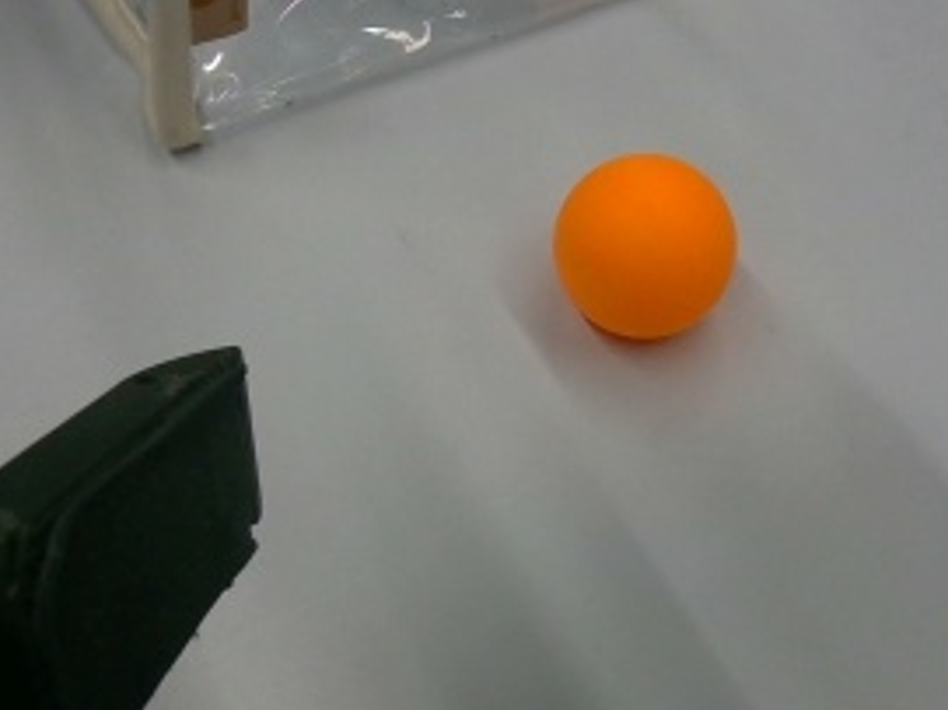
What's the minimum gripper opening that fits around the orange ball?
38 millimeters
